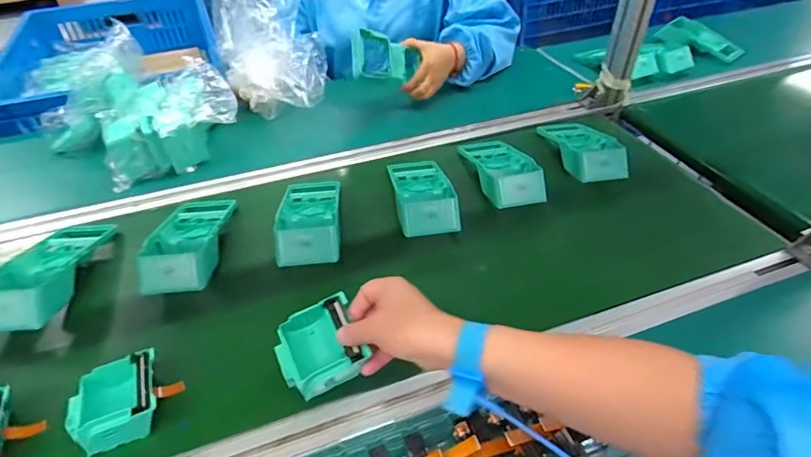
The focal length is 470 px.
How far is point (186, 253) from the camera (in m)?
0.599
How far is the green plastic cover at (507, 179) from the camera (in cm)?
74.0
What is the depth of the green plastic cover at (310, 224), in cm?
66.3
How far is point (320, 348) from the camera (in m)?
0.437
